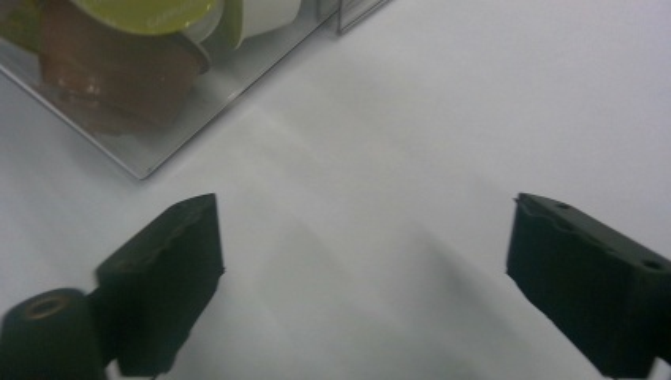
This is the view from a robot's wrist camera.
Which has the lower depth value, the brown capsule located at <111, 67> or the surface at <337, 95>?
It looks like the brown capsule located at <111, 67> is nearer.
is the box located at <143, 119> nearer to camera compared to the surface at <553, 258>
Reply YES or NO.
NO
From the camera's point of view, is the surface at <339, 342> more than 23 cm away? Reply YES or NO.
NO
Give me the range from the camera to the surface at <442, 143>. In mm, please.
143 mm from the camera.
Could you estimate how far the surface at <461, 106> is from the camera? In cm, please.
About 15.1 cm from the camera.
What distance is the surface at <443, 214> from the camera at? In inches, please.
I'd estimate 5.1 in.
